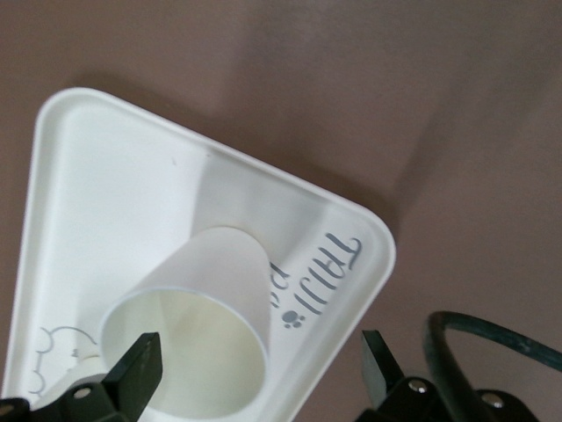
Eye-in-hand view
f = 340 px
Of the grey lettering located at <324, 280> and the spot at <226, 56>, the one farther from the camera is the grey lettering located at <324, 280>.
